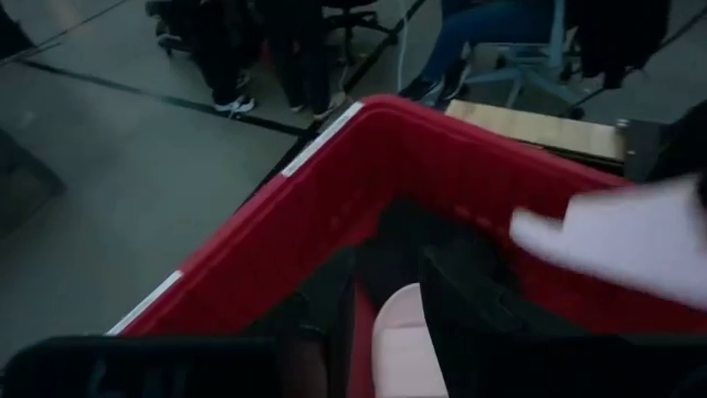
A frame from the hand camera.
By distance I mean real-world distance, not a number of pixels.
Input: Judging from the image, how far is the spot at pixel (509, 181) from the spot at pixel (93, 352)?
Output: roughly 45.7 cm
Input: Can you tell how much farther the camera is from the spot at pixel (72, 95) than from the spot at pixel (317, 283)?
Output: roughly 300.8 cm
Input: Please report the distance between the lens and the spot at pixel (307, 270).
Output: roughly 53.4 cm
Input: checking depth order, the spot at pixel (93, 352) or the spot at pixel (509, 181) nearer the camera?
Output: the spot at pixel (93, 352)
